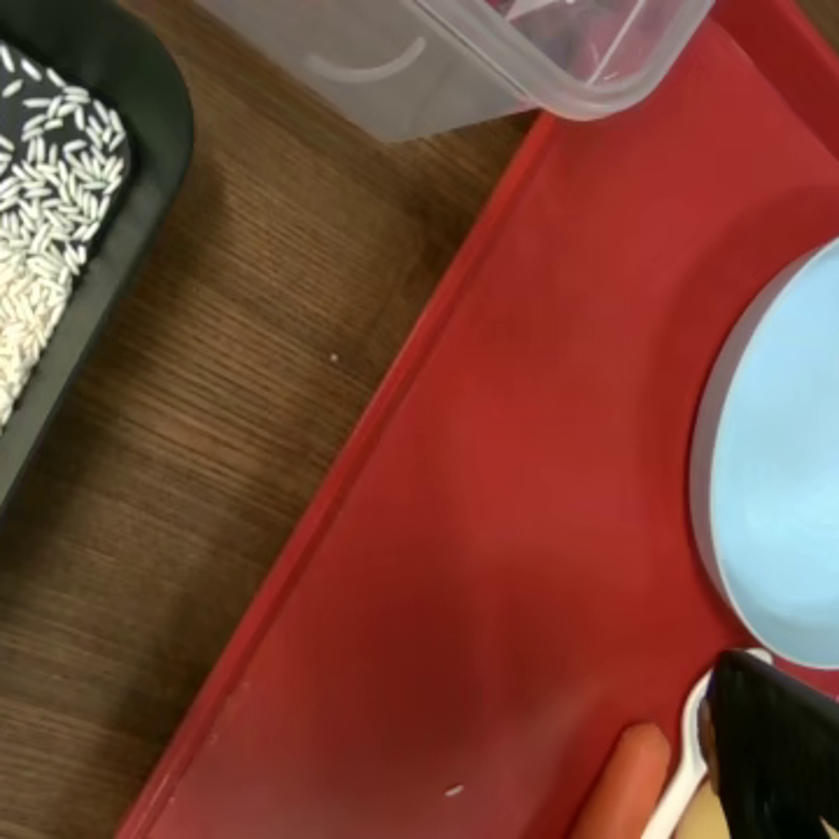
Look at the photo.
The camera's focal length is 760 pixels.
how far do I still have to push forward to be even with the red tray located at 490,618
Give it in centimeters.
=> Still 14.1 centimeters.
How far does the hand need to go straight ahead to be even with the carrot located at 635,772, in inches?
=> Still 5.1 inches.
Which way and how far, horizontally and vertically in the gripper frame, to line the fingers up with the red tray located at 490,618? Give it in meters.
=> It's 0.053 meters to the right and 0.110 meters down in the gripper's frame.
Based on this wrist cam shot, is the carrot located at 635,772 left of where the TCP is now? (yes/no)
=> No.
